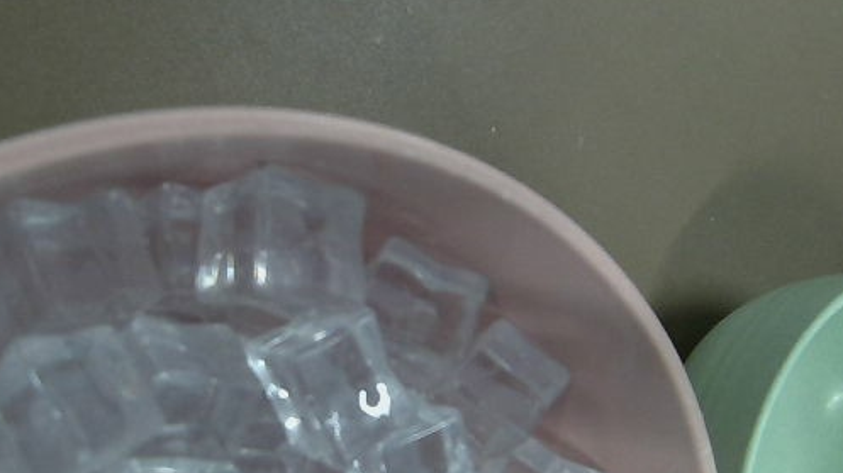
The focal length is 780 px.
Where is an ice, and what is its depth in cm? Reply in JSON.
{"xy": [424, 300], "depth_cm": 16.0}
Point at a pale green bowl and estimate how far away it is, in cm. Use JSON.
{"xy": [779, 373], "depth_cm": 22.3}
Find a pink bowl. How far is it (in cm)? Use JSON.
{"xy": [628, 419], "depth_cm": 16.2}
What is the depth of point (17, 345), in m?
0.136
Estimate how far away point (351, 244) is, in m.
0.147
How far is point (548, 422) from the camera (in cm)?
17.8
